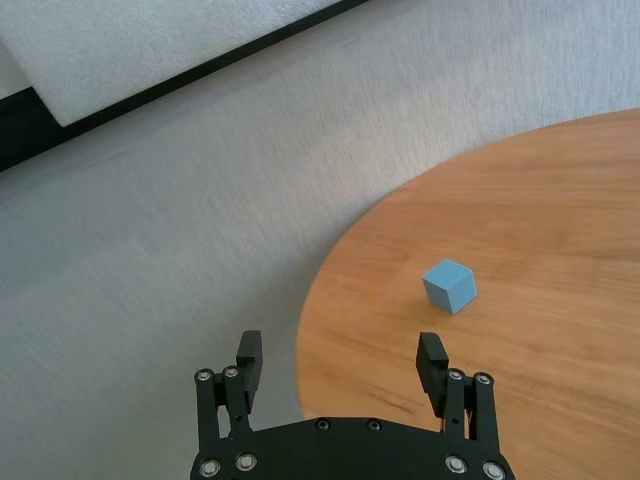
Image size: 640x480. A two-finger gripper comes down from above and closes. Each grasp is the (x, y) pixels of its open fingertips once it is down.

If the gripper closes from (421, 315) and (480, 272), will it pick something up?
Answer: Yes

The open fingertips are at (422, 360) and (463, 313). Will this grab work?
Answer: No

